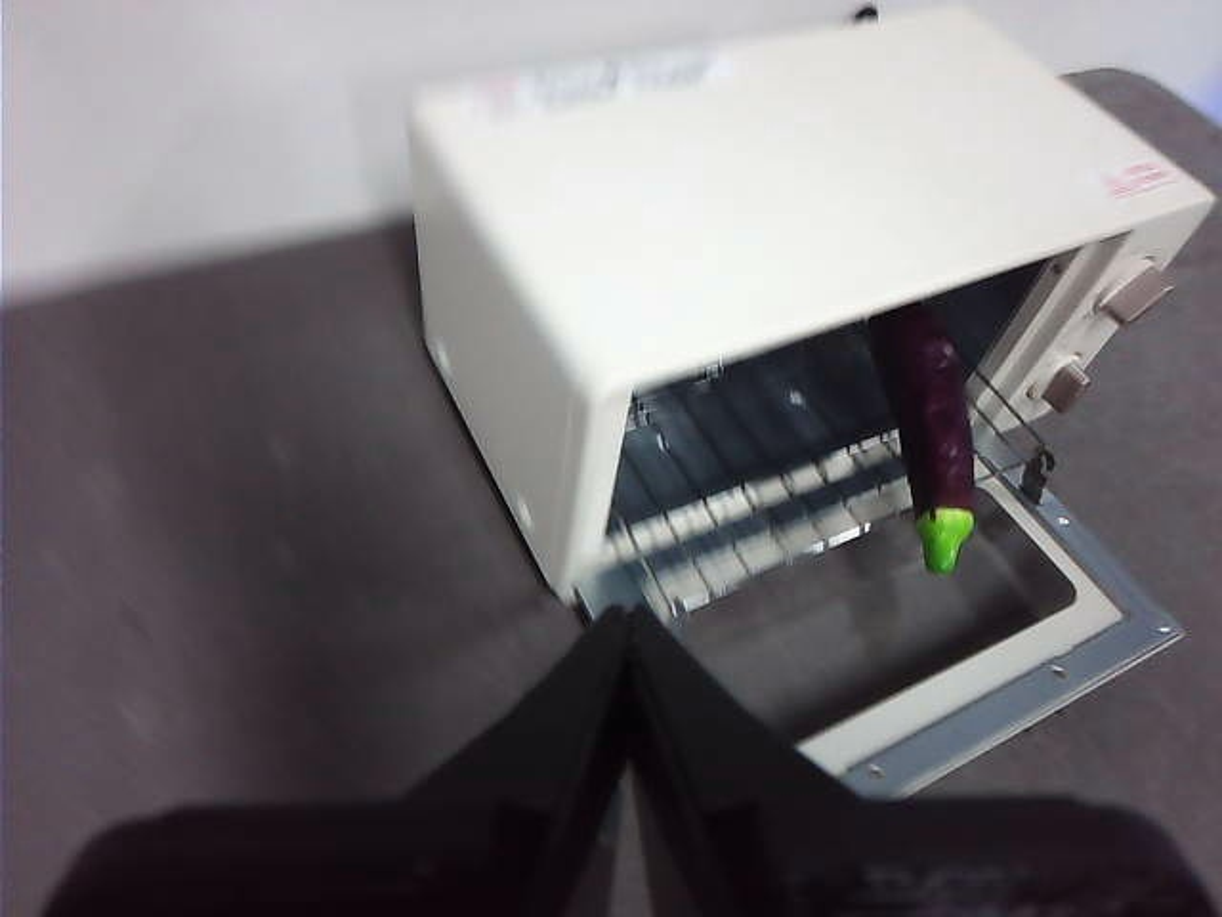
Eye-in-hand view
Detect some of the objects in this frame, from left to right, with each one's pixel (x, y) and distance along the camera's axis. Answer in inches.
1. white toaster oven: [650, 281], 13.9 in
2. purple eggplant: [921, 369], 18.1 in

